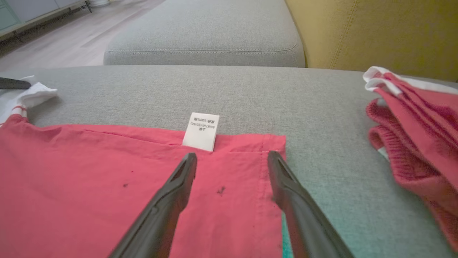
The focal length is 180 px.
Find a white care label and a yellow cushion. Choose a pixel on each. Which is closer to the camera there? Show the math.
White care label: at (201, 130), depth ≈ 15.3 cm
Yellow cushion: at (376, 32), depth ≈ 30.7 cm
Compare the depths: 15.3 < 30.7
Closer: white care label
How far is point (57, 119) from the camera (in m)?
0.194
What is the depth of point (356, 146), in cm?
15.2
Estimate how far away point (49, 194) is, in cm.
13.1
